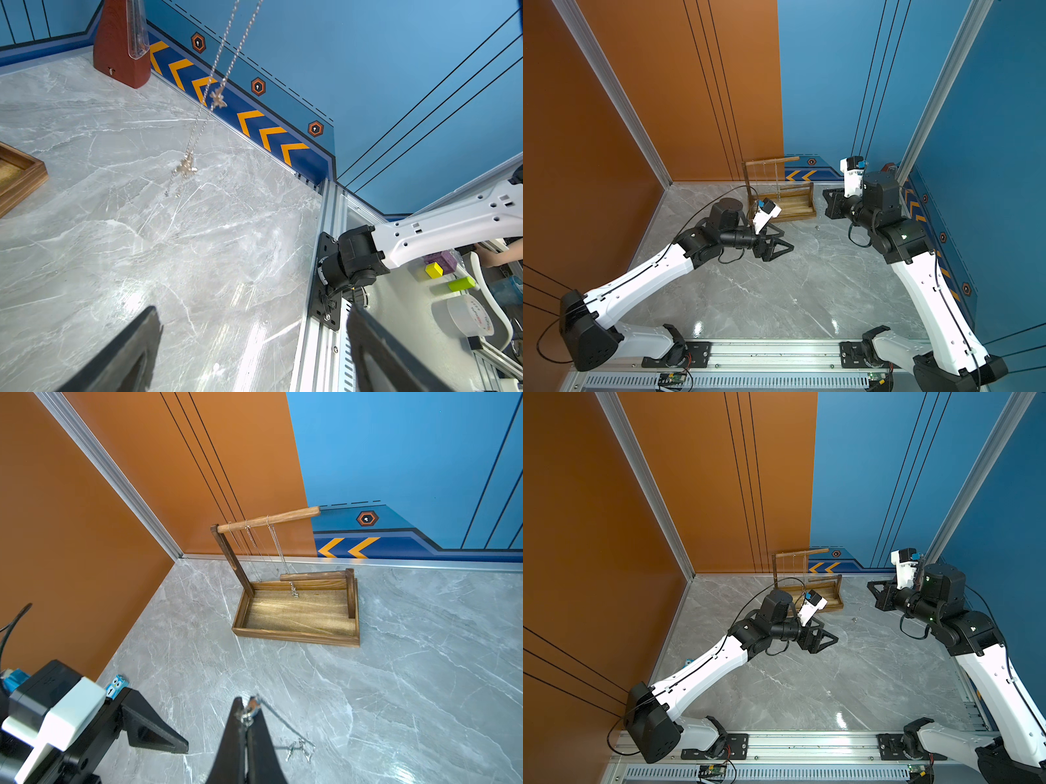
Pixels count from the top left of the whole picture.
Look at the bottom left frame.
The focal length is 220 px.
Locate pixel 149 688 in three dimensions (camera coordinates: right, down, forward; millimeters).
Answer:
(-316, 263, 603)

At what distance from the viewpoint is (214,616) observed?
2.219ft

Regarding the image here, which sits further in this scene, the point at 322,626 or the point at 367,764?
the point at 322,626

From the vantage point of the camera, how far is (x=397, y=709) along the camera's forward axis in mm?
413

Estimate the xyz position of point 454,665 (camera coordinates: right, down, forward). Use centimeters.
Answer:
(34.3, 12.9, 42.4)

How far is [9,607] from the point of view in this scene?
0.523 m

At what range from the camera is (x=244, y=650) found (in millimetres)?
576

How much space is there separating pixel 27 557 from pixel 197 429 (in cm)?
55.4

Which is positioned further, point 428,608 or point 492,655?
point 428,608

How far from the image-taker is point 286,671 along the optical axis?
20.17 inches

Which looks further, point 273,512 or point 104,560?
point 104,560

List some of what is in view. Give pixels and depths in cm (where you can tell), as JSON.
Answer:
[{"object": "thin necklace", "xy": [299, 746]}, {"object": "small blue owl block", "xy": [115, 686]}, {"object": "brown wooden jewelry display stand", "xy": [296, 636], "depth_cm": 52.4}]

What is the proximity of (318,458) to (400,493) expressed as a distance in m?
0.184

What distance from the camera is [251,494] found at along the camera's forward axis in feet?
1.993

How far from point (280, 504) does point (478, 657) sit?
0.498 meters

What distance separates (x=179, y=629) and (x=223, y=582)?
204mm

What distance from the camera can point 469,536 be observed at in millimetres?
505

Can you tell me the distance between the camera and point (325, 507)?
565 millimetres
